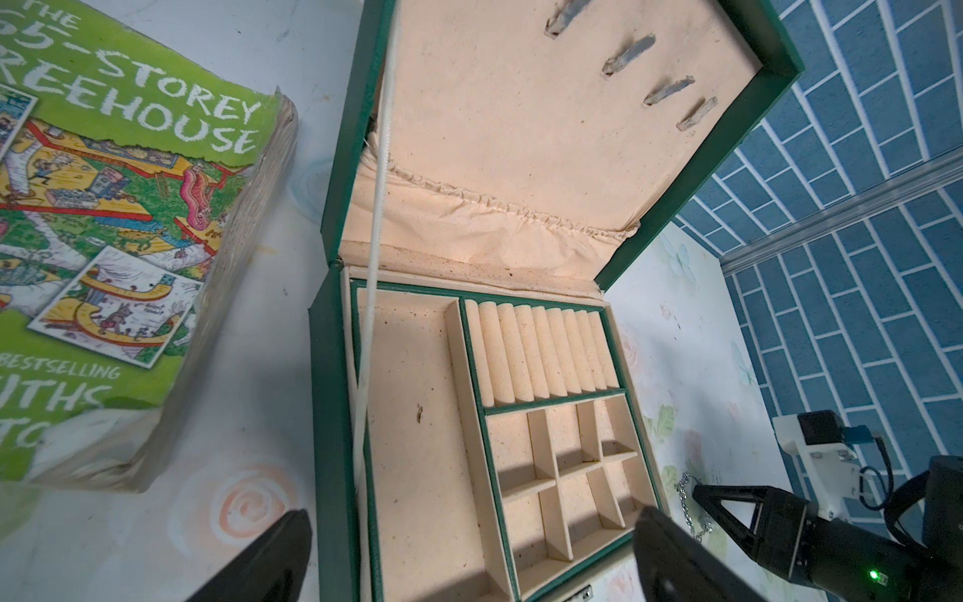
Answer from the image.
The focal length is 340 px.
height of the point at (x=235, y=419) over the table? 0.0 cm
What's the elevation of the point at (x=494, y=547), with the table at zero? 5.5 cm
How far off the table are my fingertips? 11.9 cm
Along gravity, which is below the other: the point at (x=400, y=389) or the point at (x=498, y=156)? the point at (x=400, y=389)
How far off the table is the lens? 20.8 cm
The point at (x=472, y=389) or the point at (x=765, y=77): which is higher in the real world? the point at (x=765, y=77)
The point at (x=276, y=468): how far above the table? 0.0 cm
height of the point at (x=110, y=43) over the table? 2.9 cm
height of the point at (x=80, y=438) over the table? 4.3 cm
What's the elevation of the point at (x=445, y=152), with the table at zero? 10.1 cm
